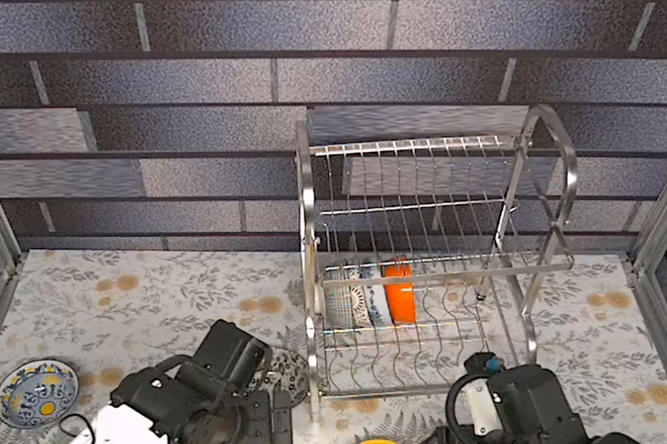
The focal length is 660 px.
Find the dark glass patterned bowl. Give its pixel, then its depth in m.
(341, 298), 1.006 m
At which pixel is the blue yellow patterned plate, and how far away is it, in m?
(38, 395), 1.028 m
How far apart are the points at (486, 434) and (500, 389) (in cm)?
10.7
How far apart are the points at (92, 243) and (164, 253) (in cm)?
13.7
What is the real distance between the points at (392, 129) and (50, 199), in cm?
61.1
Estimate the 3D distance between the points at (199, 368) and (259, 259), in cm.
61.7
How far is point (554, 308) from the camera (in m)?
1.166
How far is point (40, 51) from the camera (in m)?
0.967
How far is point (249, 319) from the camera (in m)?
1.148
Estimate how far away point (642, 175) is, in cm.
114.8
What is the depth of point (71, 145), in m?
1.090
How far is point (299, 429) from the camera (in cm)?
100.5
